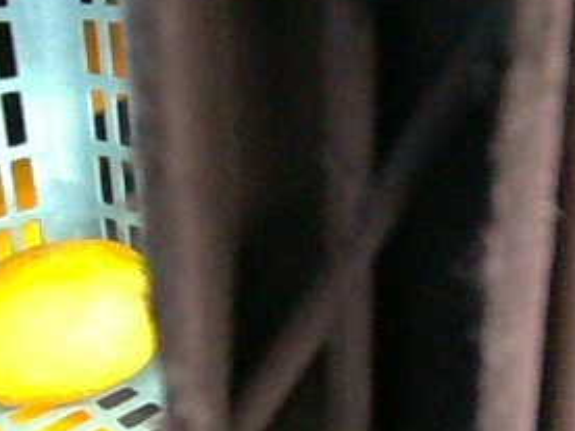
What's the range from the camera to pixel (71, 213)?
36.3 cm

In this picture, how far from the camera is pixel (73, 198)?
36.2 cm

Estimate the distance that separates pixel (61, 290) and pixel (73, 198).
5.4 cm

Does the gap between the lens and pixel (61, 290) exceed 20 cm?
yes

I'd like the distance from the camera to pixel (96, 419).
32.6 cm

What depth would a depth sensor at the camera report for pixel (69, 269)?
32.6 cm

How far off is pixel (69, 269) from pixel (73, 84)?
7.7 cm

